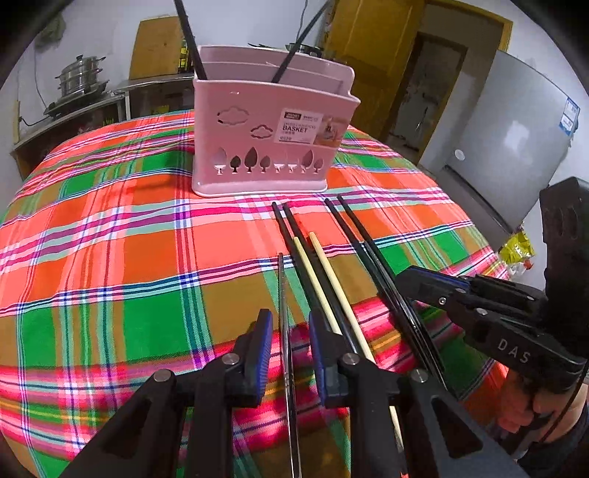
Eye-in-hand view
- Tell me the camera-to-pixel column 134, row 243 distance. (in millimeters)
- ~143 mm.
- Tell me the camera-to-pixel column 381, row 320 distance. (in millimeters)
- ~150 mm.
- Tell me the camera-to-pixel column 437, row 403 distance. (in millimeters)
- ~51 mm.
